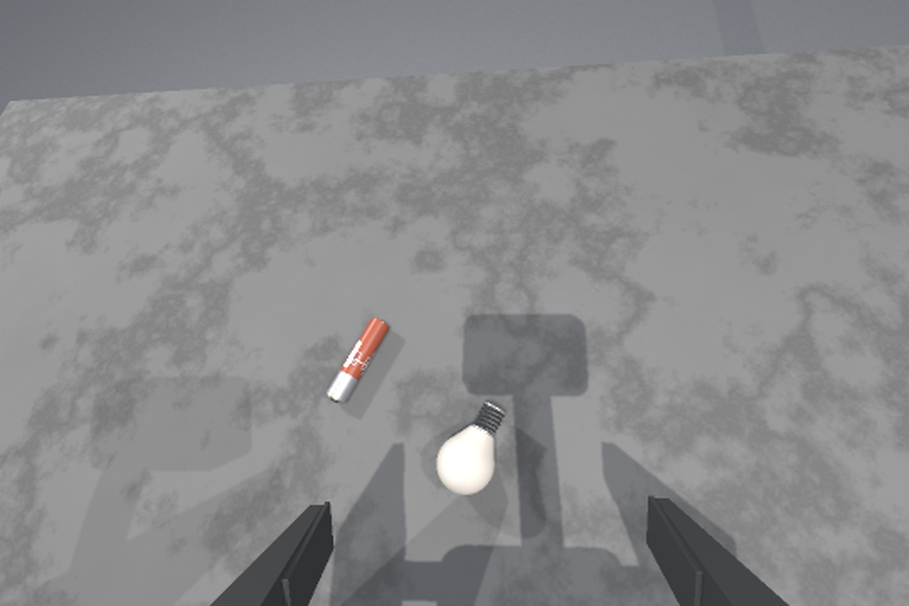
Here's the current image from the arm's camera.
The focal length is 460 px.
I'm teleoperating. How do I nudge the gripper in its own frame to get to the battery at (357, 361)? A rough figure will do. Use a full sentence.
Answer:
Relative to the jaws and in their own frame, the battery at (357, 361) is 62 mm to the left, 13 mm up and 106 mm forward.
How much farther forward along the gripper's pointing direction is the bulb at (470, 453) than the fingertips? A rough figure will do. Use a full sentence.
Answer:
The gripper's remaining advance to be level with the bulb at (470, 453) is 64 mm.
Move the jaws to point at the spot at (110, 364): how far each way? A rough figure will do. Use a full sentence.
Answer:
Before approaching the spot at (110, 364), the arm must first move 206 mm to the left and 3 mm up.
